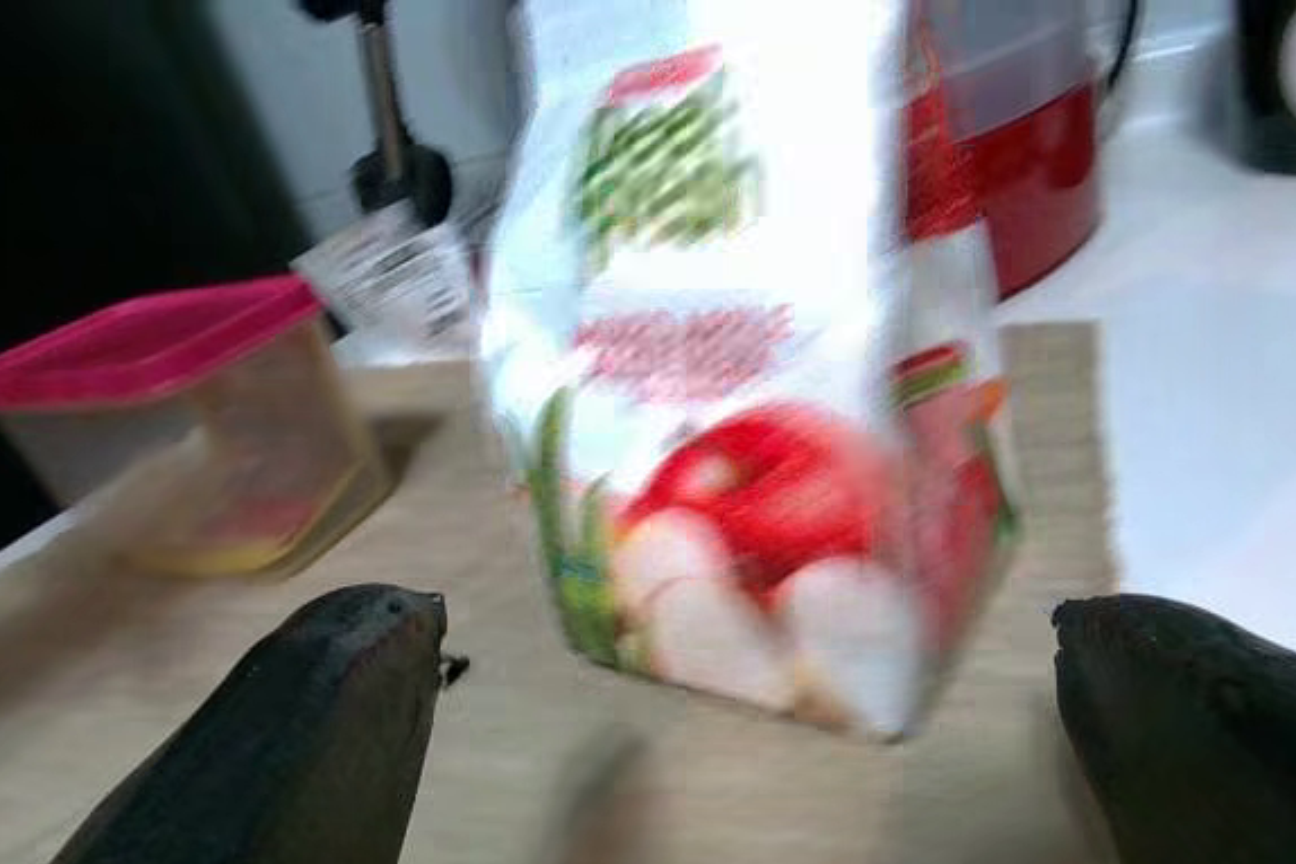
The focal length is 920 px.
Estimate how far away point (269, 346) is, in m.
0.241
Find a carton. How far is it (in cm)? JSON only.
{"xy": [752, 384], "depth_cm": 13.6}
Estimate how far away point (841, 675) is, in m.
0.145
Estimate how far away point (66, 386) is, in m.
0.225
